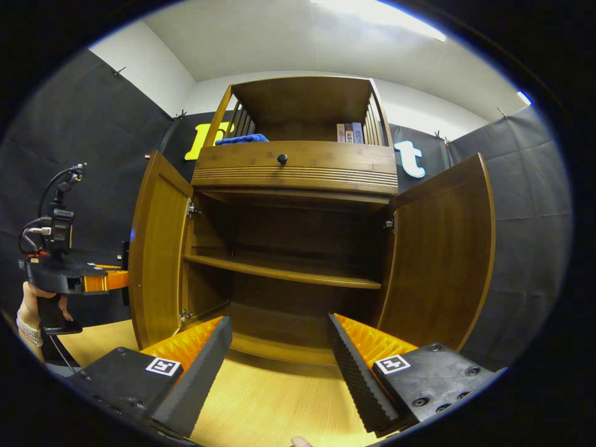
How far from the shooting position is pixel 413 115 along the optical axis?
131.2 cm

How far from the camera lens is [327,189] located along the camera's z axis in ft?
1.561

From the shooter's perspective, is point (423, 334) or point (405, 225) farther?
point (405, 225)

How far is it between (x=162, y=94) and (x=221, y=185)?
1959 mm

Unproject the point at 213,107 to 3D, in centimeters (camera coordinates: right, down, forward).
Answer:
(-81.6, -134.9, 156.5)

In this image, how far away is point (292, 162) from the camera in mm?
498

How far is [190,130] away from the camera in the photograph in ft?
3.538

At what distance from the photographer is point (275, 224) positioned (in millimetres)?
855

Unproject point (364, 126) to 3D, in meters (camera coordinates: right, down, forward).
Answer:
(0.347, -0.549, 0.853)

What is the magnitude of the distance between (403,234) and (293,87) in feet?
2.597

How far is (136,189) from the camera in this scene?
886mm

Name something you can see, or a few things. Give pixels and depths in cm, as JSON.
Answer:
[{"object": "brown wooden shoe cabinet", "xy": [294, 165], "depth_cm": 49.6}, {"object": "blue cloth", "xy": [241, 139], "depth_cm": 58.9}]

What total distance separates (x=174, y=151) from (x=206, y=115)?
38.0 cm

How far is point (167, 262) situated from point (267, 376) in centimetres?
47.6

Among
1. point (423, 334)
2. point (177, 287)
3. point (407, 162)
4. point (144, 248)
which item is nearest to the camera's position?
point (423, 334)

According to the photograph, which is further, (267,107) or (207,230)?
(267,107)

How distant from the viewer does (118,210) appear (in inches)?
29.75

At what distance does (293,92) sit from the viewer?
712mm
